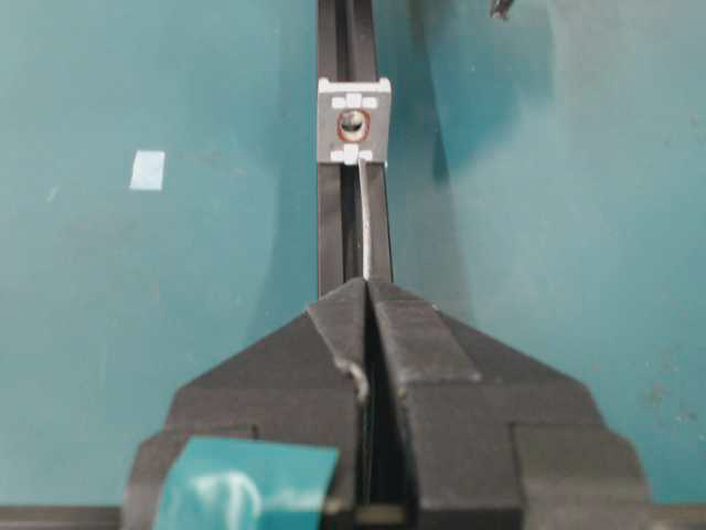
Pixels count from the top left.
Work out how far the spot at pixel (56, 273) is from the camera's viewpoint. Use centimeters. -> 22.5
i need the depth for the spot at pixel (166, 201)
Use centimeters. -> 24.3
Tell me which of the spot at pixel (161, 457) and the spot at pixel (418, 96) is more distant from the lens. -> spot at pixel (418, 96)
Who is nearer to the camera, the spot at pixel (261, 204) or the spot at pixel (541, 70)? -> spot at pixel (261, 204)
